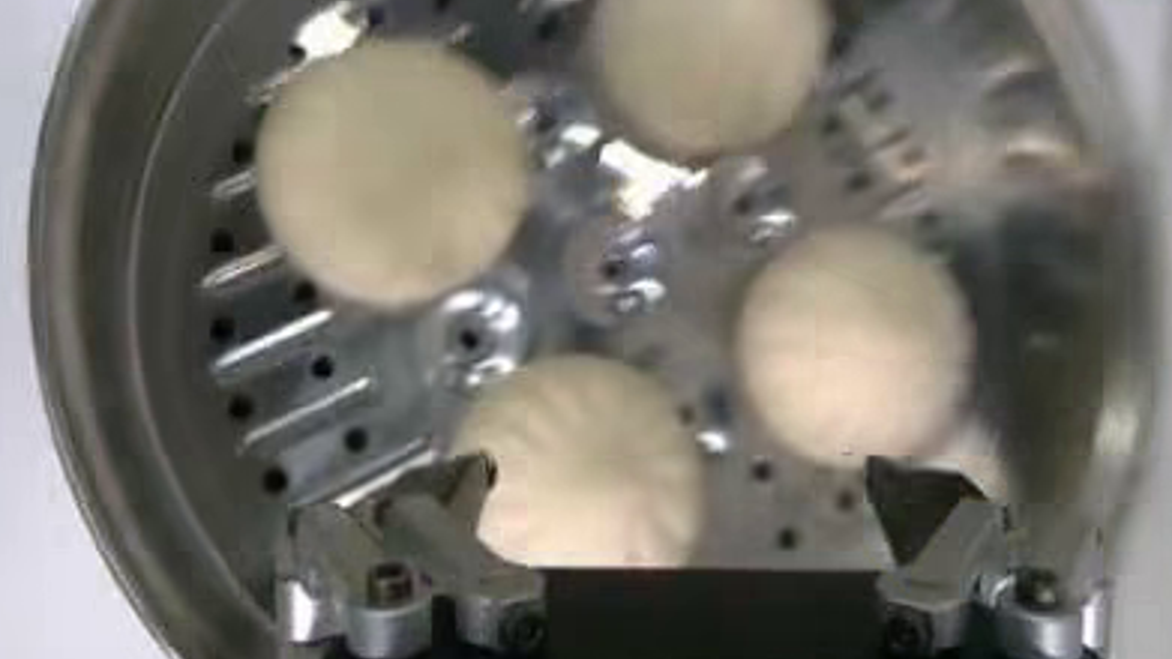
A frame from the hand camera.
open gripper how much for the round cream-white dough bun at x=394, y=166, in cm? Roughly is fine. Leave out the unit.

7

Tell me the distance from the camera to the round cream-white dough bun at x=394, y=166. I need it in cm. Roughly is fine. Leave out the unit.

26

